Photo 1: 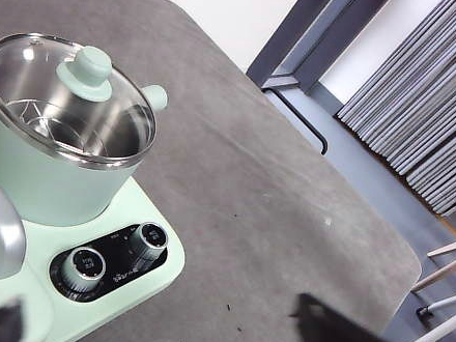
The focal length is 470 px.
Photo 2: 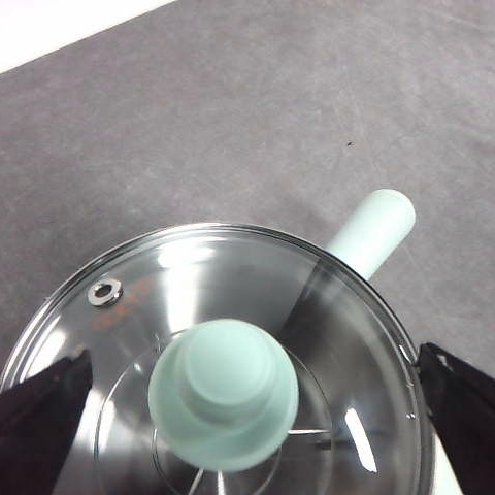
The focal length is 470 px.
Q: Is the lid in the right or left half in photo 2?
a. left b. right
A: b. right
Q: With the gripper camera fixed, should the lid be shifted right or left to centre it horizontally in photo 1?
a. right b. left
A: a. right
